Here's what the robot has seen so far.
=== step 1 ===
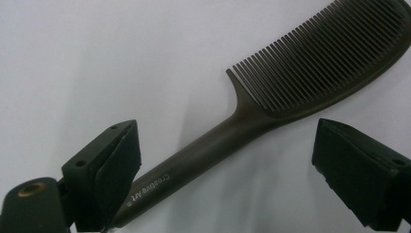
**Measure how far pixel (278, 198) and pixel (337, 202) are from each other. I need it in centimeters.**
3.3 centimetres

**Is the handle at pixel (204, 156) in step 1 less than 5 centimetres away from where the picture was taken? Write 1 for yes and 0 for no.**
0

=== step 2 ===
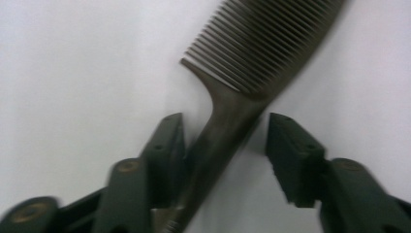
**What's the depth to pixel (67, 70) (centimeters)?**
11.4 centimetres

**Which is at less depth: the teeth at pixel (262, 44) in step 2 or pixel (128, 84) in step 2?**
the teeth at pixel (262, 44) in step 2

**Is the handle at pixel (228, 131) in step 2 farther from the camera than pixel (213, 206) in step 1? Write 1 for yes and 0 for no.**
0

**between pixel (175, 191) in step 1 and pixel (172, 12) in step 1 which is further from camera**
pixel (172, 12) in step 1

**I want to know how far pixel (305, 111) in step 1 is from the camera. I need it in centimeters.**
11.9 centimetres

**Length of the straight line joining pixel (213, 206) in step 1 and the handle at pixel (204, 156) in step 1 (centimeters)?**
3.7 centimetres

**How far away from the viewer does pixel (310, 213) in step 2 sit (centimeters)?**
10.6 centimetres

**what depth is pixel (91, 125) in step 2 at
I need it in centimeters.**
11.4 centimetres

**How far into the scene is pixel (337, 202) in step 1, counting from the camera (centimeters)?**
12.1 centimetres

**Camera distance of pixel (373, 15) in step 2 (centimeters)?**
10.9 centimetres

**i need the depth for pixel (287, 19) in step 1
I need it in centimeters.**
13.8 centimetres

